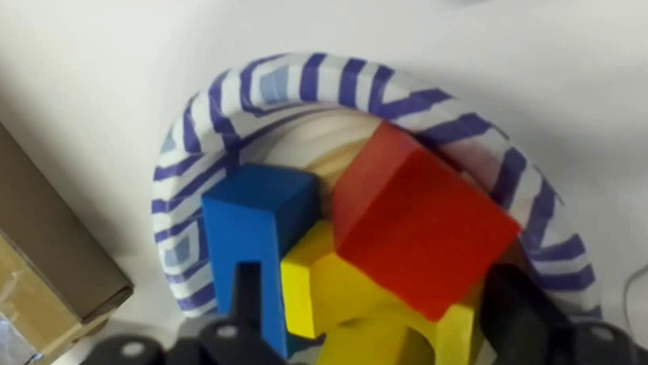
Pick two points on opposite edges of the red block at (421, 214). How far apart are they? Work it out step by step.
Real size ≈ 3.4 cm
Edge pixels: (371, 278), (455, 172)
Apparent size = √((455 - 371)² + (278 - 172)²) = 135 px
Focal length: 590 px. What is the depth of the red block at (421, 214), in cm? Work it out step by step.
Distance = focal length · real size / apparent size = 590 · 3.4 / 135 = 14.9 cm
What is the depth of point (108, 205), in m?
0.293
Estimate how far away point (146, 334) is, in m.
0.331
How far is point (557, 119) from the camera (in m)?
0.159
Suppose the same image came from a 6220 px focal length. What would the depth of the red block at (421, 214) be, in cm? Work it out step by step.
Distance = focal length · real size / apparent size = 6220 · 3.4 / 135 = 156.7 cm
